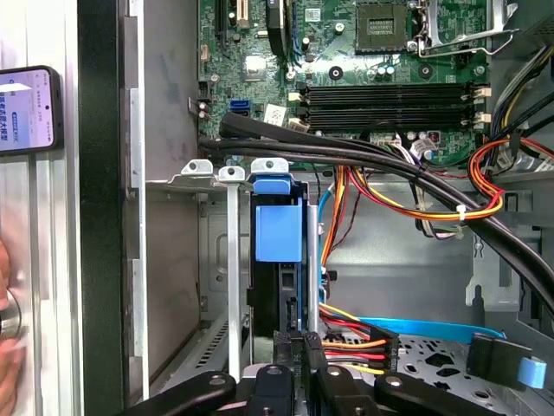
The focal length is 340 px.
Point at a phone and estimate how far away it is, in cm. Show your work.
Location: (28, 108)
Opposite edges: (32, 67), (32, 152)
Size in the image = 152 − 67 = 85 px
Real size ≈ 7.9 cm
Depth = focal length × real size / size in the image = 340 × 7.9 / 85 = 31.6 cm
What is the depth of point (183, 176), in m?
0.16
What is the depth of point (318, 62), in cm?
29.4
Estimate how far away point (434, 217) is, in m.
0.21
